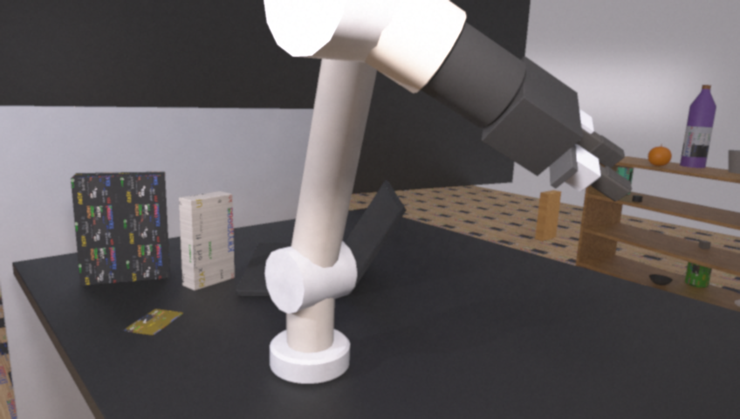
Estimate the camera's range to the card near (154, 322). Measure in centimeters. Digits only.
84.3
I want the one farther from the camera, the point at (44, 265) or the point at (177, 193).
point at (177, 193)
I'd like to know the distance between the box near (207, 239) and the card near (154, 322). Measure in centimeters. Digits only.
19.7
